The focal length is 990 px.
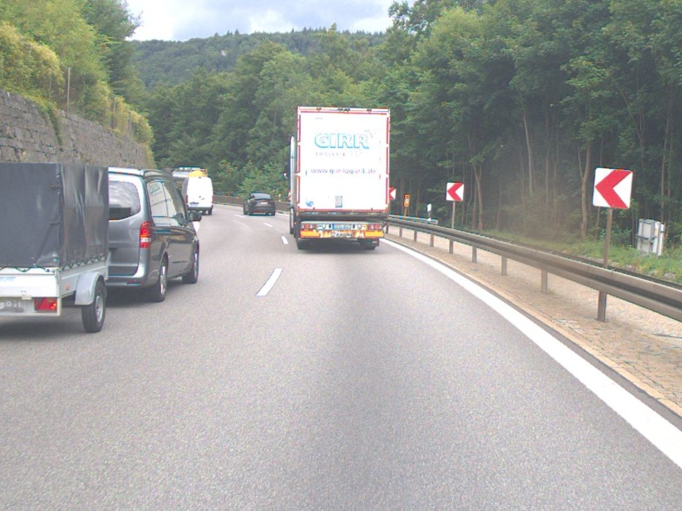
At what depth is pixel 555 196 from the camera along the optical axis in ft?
174

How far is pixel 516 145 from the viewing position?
58.5m

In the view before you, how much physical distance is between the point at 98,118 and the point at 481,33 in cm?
2402

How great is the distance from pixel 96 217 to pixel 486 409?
7.11m

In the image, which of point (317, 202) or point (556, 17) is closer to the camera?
point (317, 202)

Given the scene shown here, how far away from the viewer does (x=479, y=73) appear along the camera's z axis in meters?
57.9

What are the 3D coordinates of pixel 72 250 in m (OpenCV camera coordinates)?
(-2.94, -0.06, 11.22)

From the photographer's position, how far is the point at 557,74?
1902 inches

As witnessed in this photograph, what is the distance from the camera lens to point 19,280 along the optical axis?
9.68 metres

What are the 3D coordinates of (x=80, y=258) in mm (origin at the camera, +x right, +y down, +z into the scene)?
(-2919, 22, 11495)

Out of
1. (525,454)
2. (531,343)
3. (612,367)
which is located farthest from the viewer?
(531,343)

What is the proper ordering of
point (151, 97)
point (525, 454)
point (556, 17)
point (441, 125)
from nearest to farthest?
point (525, 454)
point (556, 17)
point (151, 97)
point (441, 125)

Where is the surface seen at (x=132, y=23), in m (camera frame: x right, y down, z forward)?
(-10.59, -11.30, 51.30)

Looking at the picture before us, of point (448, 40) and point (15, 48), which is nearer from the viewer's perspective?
point (15, 48)

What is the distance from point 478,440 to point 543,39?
44717 mm

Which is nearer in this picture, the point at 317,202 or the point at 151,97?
the point at 317,202

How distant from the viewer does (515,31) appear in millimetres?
45593

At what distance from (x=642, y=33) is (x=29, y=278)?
30.9 m

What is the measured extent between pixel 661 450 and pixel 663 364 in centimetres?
369

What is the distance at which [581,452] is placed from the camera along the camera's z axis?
6141 mm

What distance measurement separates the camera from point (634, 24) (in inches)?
1489

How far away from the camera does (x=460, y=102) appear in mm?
60104

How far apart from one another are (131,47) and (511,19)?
2013 cm
